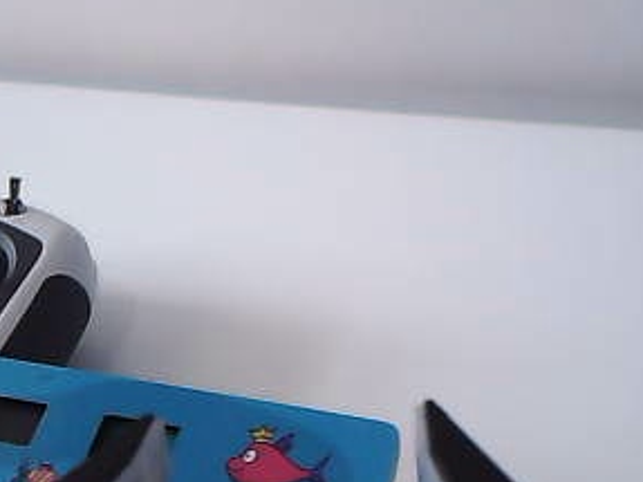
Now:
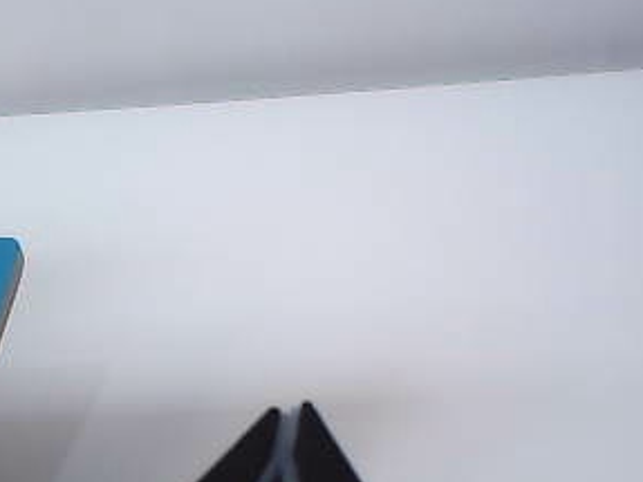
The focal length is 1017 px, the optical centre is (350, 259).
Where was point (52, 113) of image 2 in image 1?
[365, 104]
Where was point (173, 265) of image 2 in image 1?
[503, 370]
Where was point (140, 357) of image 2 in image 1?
out of view
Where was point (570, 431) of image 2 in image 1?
out of view
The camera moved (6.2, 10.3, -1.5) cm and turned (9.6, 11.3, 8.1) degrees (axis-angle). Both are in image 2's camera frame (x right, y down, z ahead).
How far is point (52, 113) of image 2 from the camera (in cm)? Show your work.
Same point in image 1: (365, 104)
Lens distortion: small
Corrected for the turn = (365, 104) rotated by (-9.6, -11.3, -8.1) degrees = (153, 288)
Disparity in y = 288 − 113 = 175 px
Pixels from centre = 288 − 259 = 29 px
Depth = (focal length × move down − pixels from centre × move ahead) ÷ disparity = (1017 × 10.3 − 29 × (-1.5)) ÷ 175 = (10475.1 − (-43.5)) ÷ 175 = 10518.6 ÷ 175 = 60.1 cm
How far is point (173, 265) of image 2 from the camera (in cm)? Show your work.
Same point in image 1: (503, 370)
Lens distortion: small
Corrected for the turn = (503, 370) rotated by (-9.6, -11.3, -8.1) degrees = (330, 536)
Disparity in y = 536 − 265 = 271 px
Pixels from centre = 536 − 259 = 277 px
Depth = (focal length × move down − pixels from centre × move ahead) ÷ disparity = (1017 × 10.3 − 277 × (-1.5)) ÷ 271 = (10475.1 − (-415.5)) ÷ 271 = 10890.6 ÷ 271 = 40.2 cm
